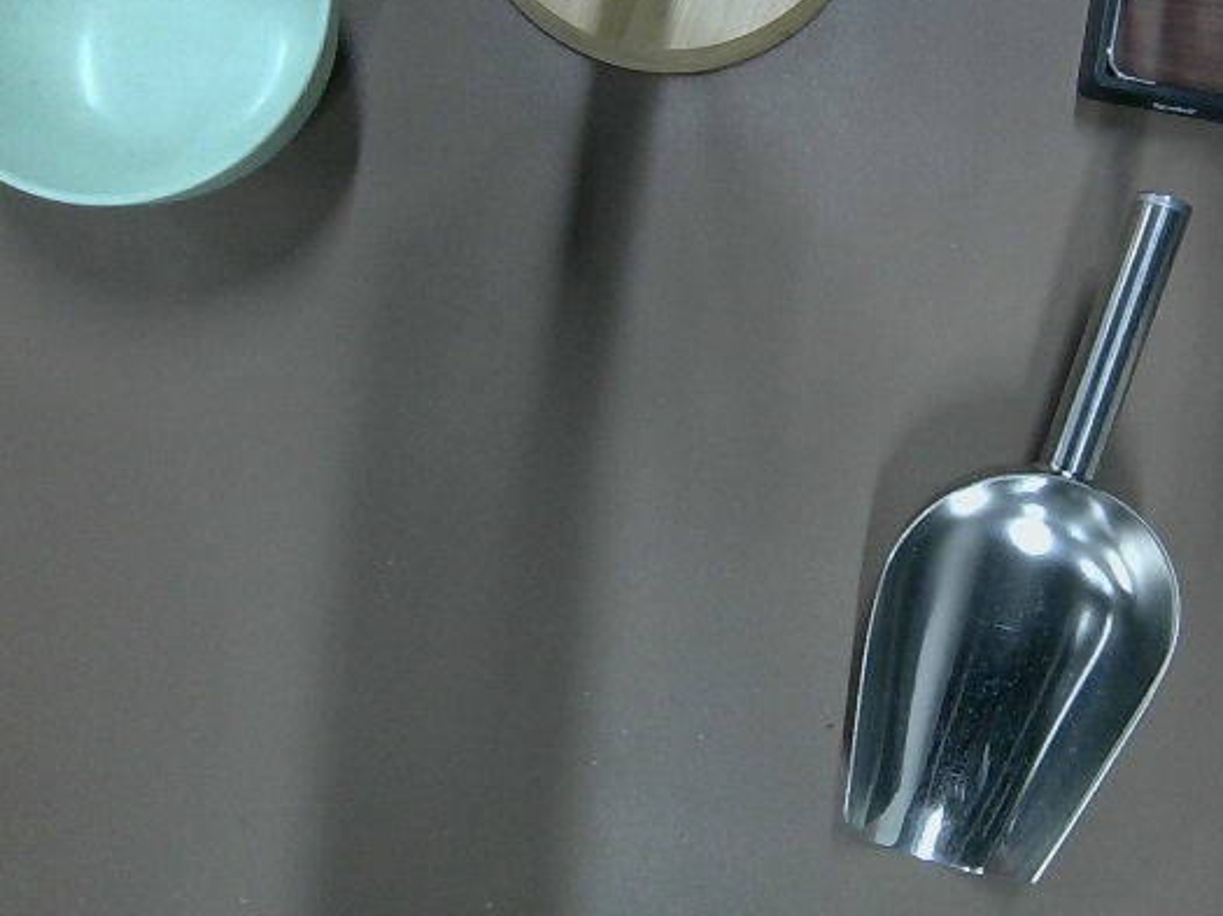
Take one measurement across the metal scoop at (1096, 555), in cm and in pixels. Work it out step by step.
True size ≈ 7.7 cm
Endpoints: (961, 488), (1177, 596)
Size in pixels = sqrt((1177 - 961)^2 + (596 - 488)^2) = 241 px
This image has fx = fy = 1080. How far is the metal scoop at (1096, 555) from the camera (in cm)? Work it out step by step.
Depth = focal length * true size / size in pixels = 1080 * 7.7 / 241 = 34.5 cm
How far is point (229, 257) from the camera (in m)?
0.382
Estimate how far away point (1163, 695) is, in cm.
38.5
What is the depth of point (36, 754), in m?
0.371
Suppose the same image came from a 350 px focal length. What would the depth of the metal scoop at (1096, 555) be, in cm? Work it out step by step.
Depth = focal length * true size / size in pixels = 350 * 7.7 / 241 = 11.2 cm
